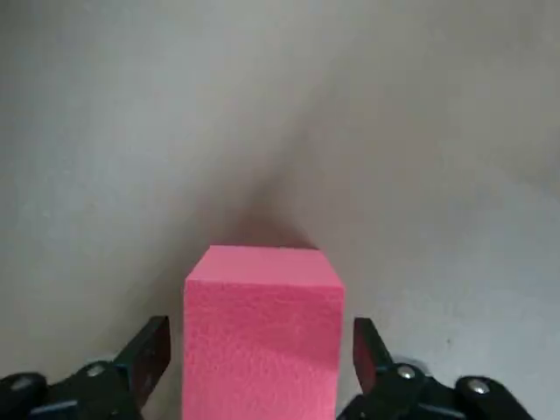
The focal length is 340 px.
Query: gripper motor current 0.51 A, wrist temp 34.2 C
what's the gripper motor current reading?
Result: The gripper motor current is 0.51 A.
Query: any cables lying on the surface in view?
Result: No, there aren't any cables in view.
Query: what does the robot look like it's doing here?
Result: lining up to grasp a block
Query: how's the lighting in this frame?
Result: dim and soft, with faint shadows
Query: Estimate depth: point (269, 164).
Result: 17.5 cm.
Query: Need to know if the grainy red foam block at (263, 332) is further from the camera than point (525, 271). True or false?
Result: False.
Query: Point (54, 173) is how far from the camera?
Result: 17.0 cm.
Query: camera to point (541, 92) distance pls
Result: 17.6 cm.
